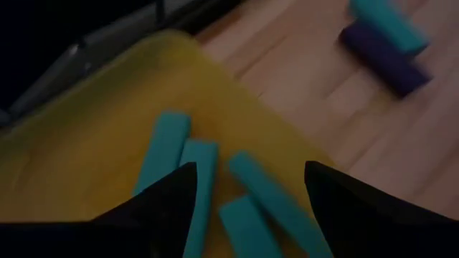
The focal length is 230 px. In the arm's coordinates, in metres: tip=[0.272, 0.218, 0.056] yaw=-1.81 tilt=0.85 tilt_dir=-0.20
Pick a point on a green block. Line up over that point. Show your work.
Green block: at (173, 126)
Where the gripper would land: (250, 193)
Error right in the image ~ -0.053 m
Error up in the image ~ 0.046 m
Image right, in the arm's axes = (cos(yaw), sin(yaw)) = (cos(-1.81), sin(-1.81)) = (-0.237, -0.972)
Image up, in the arm's axes = (-sin(yaw), cos(yaw)) = (0.972, -0.237)
Move = error right * image right + error up * image up = -0.053 * (-0.237, -0.972) + 0.046 * (0.972, -0.237) = (0.057, 0.041) m
Target = tip + move = (0.272, 0.218) + (0.057, 0.041) = (0.329, 0.259) m
Length of the move = sqrt(0.057**2 + 0.041**2) = 0.070 m
Lined up before moving (within 0.02 m)? 0.070 >= 0.02, so no
